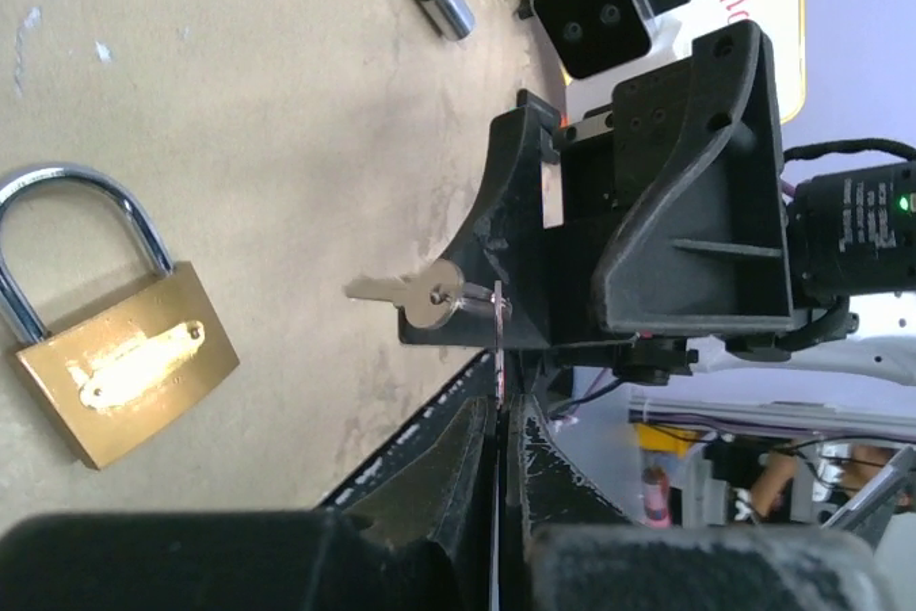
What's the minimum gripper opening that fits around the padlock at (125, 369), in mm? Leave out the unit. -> 60
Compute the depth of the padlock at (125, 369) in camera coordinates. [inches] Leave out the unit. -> 8.2
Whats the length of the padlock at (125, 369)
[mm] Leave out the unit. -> 96
